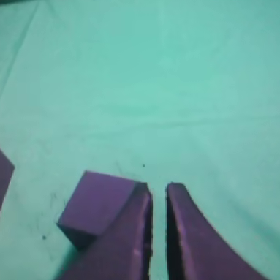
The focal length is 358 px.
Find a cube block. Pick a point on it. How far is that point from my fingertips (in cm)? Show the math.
Where the fingertips would meet: at (155, 179), depth ≈ 12.1 cm
Cube block: at (96, 204), depth ≈ 30.2 cm
Ahead = object depth - fingertip depth = 30.2 - 12.1 = 18.1 cm
Right of the fingertips ≈ -5.1 cm
Down from the fingertips ≈ 5.8 cm
Straight-line distance = √(ahead² + right² + down²) = √(18.1² + (-5.1)² + 5.8²) = 19.7 cm
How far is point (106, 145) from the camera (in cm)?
41.6
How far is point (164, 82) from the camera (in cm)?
47.4
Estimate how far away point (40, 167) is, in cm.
41.1
